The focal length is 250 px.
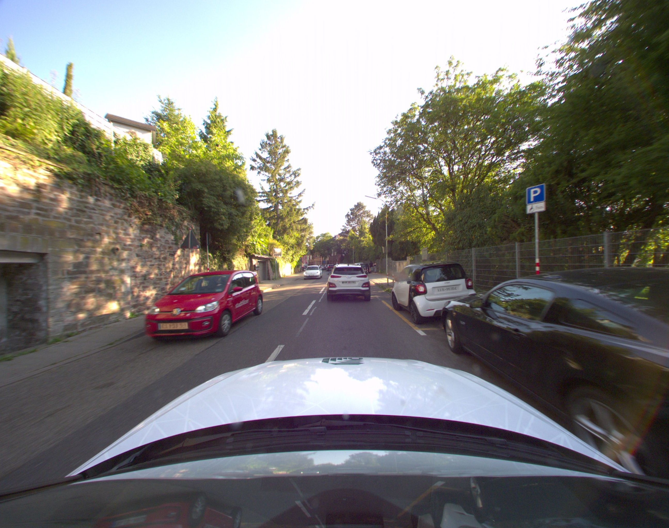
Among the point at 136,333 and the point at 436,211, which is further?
the point at 436,211

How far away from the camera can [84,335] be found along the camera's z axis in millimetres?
5832

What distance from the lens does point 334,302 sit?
33.1ft

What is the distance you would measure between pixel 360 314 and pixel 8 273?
8.31 metres

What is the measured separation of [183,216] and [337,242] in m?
63.8

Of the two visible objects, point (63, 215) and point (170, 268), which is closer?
point (63, 215)

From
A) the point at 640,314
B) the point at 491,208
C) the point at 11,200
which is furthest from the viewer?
the point at 491,208

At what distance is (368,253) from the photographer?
139 feet

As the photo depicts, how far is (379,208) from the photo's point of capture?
18.6 meters

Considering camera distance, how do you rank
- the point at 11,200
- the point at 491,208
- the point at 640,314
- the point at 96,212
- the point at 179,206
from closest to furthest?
1. the point at 640,314
2. the point at 11,200
3. the point at 96,212
4. the point at 179,206
5. the point at 491,208

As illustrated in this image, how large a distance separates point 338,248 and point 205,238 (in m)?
63.1

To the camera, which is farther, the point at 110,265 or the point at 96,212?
the point at 110,265

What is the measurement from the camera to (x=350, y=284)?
9.74 metres

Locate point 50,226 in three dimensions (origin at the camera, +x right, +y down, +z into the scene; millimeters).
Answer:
(-6255, -767, 5426)

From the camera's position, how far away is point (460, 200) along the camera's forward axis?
11871mm

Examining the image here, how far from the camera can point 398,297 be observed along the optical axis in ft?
25.4

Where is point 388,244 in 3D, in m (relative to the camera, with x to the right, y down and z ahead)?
(5.92, -2.15, 29.89)

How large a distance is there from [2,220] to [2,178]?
30.0 inches

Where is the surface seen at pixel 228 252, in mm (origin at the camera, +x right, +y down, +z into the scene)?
(-6308, -578, 14264)

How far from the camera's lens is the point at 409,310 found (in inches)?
269

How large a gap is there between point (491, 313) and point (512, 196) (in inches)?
274

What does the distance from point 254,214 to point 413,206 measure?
10882 millimetres

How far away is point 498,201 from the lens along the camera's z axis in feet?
35.2
